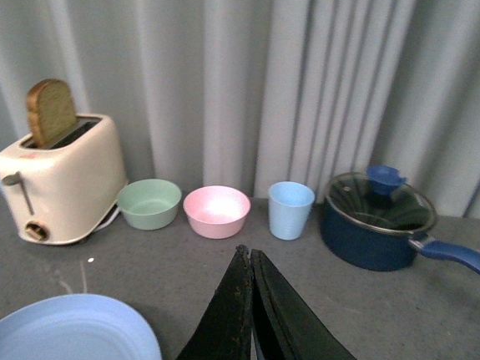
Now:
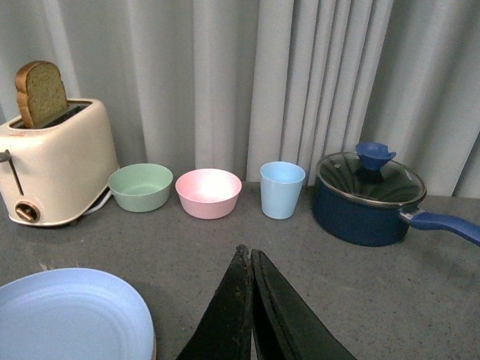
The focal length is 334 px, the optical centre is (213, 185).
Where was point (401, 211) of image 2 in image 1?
[411, 239]
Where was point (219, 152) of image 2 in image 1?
[227, 168]
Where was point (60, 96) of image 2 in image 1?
[70, 112]
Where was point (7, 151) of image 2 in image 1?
[18, 173]
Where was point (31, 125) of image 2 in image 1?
[41, 144]
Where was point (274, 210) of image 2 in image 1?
[282, 230]
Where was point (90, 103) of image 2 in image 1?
[100, 119]
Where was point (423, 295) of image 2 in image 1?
[432, 326]
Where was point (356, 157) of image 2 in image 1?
[366, 179]
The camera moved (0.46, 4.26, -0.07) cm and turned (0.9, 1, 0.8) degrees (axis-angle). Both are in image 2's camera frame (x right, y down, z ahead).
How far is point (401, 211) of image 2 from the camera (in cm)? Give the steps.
Match in image 1: (411, 239)
Lens distortion: small
Corrected for the turn = (411, 239) rotated by (-0.9, -1, -0.8) degrees = (404, 241)
Parallax in y = 241 - 211 = 30 px
Pixels from centre = 241 - 185 = 56 px
Depth = (focal length × move down - pixels from centre × move ahead) / parallax = (334 × 4.26 - 56 × (-0.07)) / 30 = (1422.84 - (-3.92)) / 30 = 1426.76 / 30 = 47.6 cm
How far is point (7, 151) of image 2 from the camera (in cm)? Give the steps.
Match in image 1: (18, 173)
Lens distortion: small
Corrected for the turn = (18, 173) rotated by (-0.9, -1, -0.8) degrees = (10, 181)
Parallax in y = 181 - 151 = 30 px
Pixels from centre = 181 - 185 = -4 px
Depth = (focal length × move down - pixels from centre × move ahead) / parallax = (334 × 4.26 - (-4) × (-0.07)) / 30 = (1422.84 - 0.28) / 30 = 1422.56 / 30 = 47.4 cm
